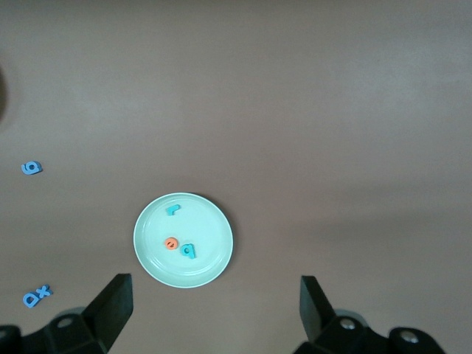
Would the round mint-green plate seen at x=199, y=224 remain out ahead of the end effector after it moves 90 cm forward? Reply YES or NO. NO
From the jaws, how far left or right is the round mint-green plate? Roughly is fine. 6 cm left
